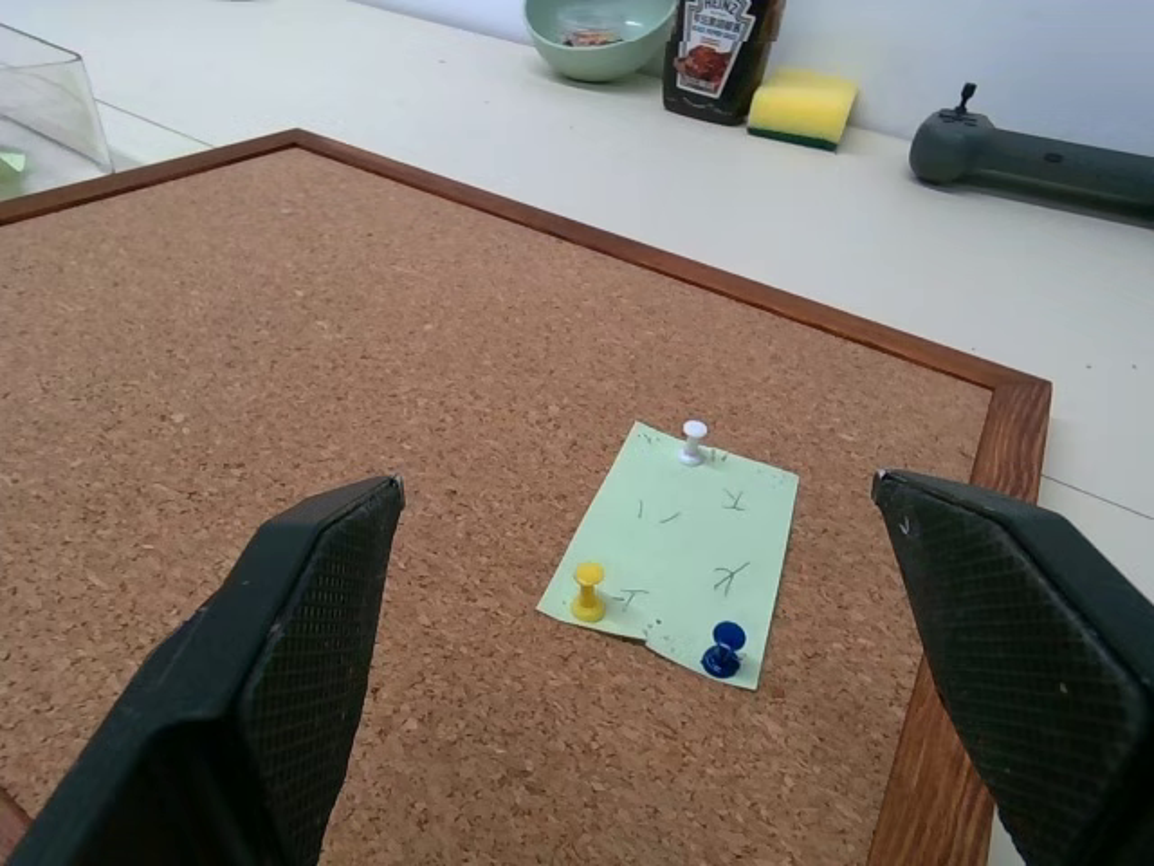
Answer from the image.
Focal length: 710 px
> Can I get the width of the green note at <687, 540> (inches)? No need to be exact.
2 inches
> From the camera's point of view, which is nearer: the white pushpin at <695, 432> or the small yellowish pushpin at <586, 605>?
the small yellowish pushpin
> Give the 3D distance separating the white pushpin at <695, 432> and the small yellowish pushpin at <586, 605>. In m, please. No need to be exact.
0.06 metres
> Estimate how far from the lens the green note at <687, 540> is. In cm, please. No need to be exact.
18 centimetres
